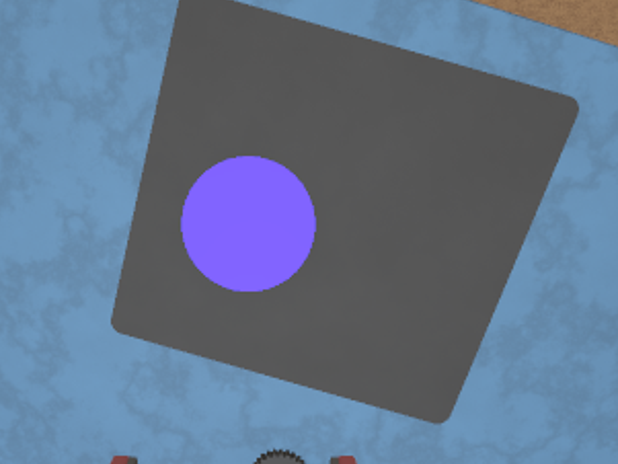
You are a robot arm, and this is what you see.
* **line length pixel <401, 159> to the coaster @ <247, 224> (millimetres):** 122
* **the coaster @ <247, 224> camera range (millimetres):** 318
* **lens-to-pixel <614, 286> distance (millimetres):** 348
* **camera-to-pixel <235, 60> distance (millimetres):** 315
